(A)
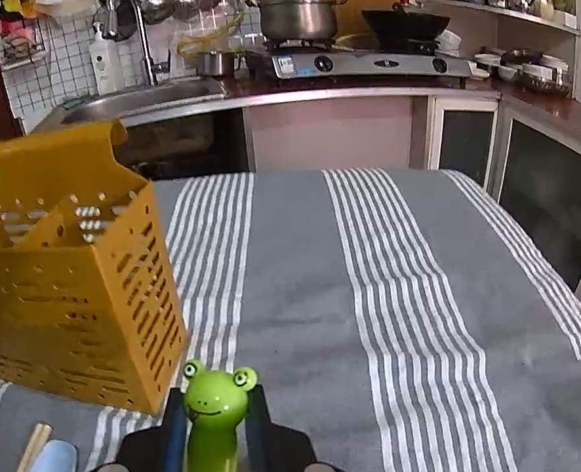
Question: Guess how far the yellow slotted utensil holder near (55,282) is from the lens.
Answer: 17.6 centimeters.

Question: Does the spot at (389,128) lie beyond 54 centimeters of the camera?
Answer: Yes.

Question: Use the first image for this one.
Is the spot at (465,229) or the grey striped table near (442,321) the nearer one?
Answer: The grey striped table near (442,321).

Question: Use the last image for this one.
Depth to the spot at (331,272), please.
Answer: 34.8 centimeters.

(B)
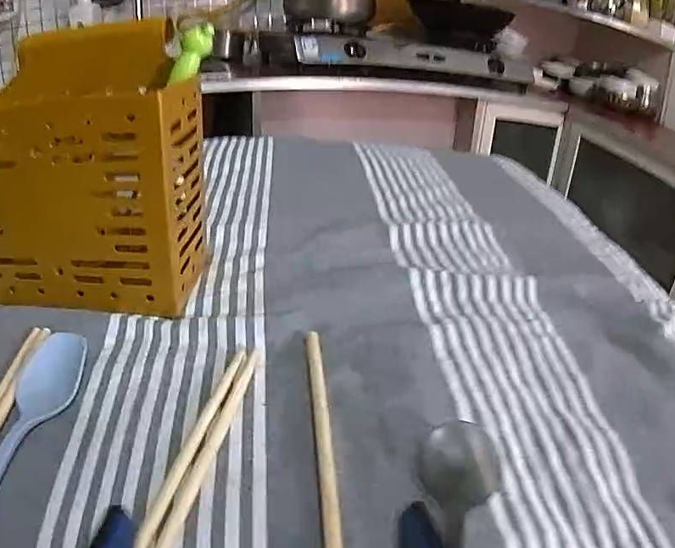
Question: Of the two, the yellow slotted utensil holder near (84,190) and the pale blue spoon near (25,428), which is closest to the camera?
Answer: The pale blue spoon.

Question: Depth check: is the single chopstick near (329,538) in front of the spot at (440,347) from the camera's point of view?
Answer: Yes.

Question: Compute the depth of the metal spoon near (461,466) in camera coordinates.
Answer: 19.4 centimeters.

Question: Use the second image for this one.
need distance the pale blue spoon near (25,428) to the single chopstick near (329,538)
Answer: 14.4 centimeters.

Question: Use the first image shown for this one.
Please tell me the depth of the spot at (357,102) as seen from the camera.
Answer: 114.0 centimeters.

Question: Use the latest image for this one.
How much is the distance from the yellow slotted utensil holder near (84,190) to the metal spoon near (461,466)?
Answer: 22.5 centimeters.

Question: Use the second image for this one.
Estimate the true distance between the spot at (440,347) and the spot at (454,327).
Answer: 2.3 centimeters.

